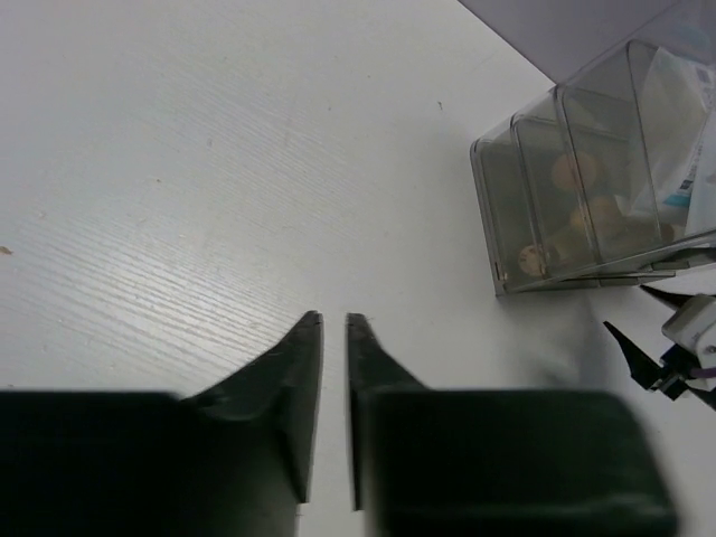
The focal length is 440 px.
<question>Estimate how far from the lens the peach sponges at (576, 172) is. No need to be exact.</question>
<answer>365 mm</answer>
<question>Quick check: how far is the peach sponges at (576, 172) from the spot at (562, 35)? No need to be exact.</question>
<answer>286 mm</answer>
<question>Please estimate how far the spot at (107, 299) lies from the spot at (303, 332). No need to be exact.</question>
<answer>212 mm</answer>
